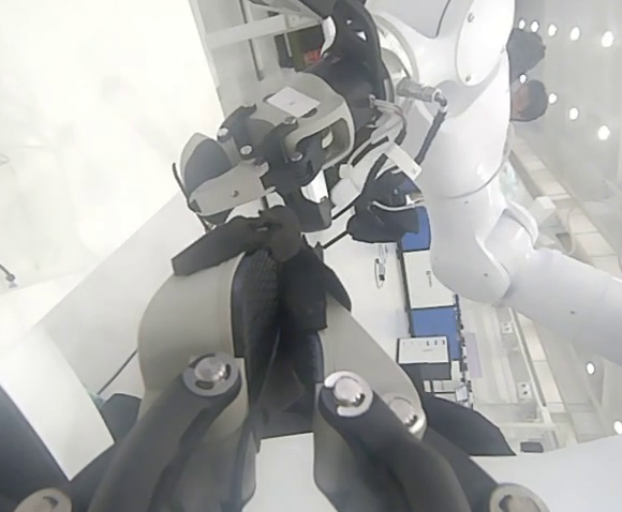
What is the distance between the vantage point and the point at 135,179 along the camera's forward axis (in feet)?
1.618

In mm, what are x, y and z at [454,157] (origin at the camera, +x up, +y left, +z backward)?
(92, -134, -462)

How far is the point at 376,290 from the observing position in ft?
17.404

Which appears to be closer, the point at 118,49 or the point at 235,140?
the point at 235,140

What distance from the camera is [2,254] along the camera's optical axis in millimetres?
331

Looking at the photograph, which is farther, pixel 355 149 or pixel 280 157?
pixel 355 149

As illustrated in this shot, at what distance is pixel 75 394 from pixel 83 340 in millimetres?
531

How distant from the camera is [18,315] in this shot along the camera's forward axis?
0.336m

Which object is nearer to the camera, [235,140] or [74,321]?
[235,140]

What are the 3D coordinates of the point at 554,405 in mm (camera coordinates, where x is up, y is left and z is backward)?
(-1710, -2745, -5495)

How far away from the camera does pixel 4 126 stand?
13.67 inches

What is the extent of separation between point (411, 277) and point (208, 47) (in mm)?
4717

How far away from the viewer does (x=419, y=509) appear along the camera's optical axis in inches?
2.76

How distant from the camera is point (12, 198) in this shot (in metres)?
0.346

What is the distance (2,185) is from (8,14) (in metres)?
0.137

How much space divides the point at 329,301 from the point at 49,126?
0.371 meters

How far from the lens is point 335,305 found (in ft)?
0.373
